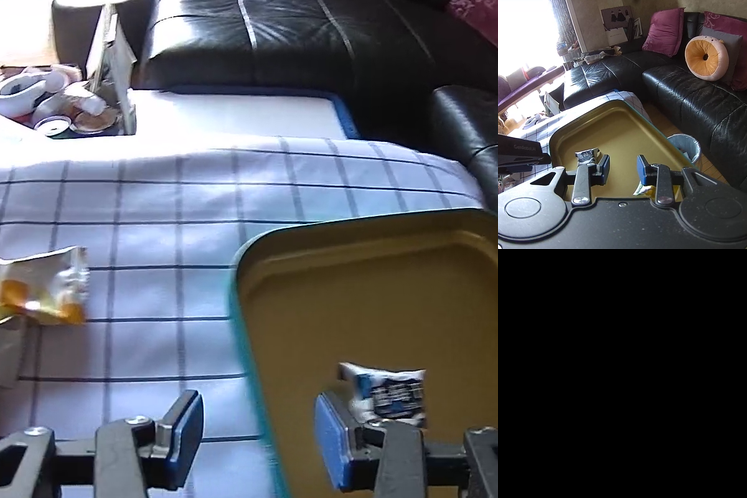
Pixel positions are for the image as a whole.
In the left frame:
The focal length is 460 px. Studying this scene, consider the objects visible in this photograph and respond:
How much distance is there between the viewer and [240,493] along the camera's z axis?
0.201 metres

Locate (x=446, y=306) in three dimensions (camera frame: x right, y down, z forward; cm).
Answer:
(12.6, 3.6, 27.7)

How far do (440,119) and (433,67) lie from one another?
0.601 feet

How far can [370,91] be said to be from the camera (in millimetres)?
1068

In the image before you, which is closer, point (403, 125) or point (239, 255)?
point (239, 255)

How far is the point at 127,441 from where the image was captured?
3.43 inches

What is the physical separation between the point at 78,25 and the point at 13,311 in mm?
1497

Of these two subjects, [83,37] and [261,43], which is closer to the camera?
[261,43]

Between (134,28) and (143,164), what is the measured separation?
138.3 centimetres

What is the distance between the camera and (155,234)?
0.956ft

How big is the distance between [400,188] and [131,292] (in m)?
0.214

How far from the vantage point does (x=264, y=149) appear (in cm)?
35.2

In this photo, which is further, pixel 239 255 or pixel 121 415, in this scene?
pixel 239 255

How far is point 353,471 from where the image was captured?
90 millimetres

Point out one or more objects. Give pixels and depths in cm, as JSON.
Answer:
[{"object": "checked desk", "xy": [141, 203], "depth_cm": 30.5}, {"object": "gold tray", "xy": [471, 278], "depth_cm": 29.2}, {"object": "blue-and-white snack packet", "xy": [390, 393], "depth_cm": 21.6}]

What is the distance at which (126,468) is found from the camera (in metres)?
0.077

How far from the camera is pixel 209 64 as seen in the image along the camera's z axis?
101.0cm

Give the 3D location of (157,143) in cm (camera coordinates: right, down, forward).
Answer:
(-6.8, -7.9, 33.9)
